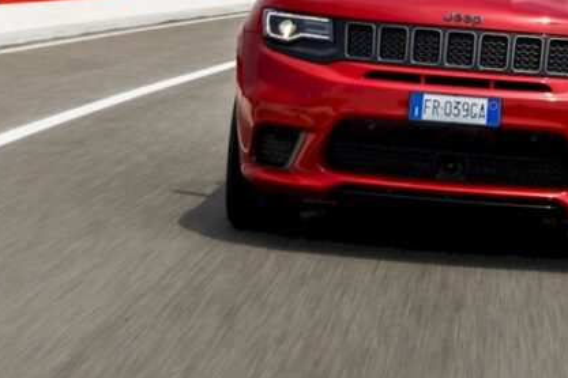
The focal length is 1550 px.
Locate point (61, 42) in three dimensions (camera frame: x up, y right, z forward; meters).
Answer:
(1.70, -2.56, 18.21)

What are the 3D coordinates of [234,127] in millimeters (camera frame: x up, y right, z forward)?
(264, -207, 6648)

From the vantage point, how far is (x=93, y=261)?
20.7ft

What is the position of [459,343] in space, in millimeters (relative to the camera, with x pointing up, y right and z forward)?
(-508, 577, 5096)

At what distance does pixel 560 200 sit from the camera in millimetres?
6100

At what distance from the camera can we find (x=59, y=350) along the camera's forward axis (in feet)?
16.2

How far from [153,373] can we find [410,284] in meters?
1.56

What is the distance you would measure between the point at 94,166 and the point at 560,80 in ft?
11.3

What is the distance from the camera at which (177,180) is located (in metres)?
8.41

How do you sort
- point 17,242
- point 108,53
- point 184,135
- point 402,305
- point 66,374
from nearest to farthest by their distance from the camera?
point 66,374 → point 402,305 → point 17,242 → point 184,135 → point 108,53

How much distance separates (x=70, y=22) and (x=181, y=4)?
14.5 ft

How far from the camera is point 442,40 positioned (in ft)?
20.2

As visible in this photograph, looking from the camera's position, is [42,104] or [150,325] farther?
[42,104]

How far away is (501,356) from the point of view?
4.94 m

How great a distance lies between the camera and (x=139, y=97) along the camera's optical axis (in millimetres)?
12589

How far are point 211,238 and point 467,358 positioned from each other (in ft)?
6.98

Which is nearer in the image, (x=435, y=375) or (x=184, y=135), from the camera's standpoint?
(x=435, y=375)

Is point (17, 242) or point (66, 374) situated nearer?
point (66, 374)

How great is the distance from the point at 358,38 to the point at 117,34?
14.0 metres

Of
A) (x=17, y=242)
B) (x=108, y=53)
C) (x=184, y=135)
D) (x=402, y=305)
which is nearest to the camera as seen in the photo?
(x=402, y=305)

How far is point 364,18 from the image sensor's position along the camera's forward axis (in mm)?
6210

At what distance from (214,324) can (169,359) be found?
1.56 ft

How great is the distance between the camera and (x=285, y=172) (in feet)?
20.7
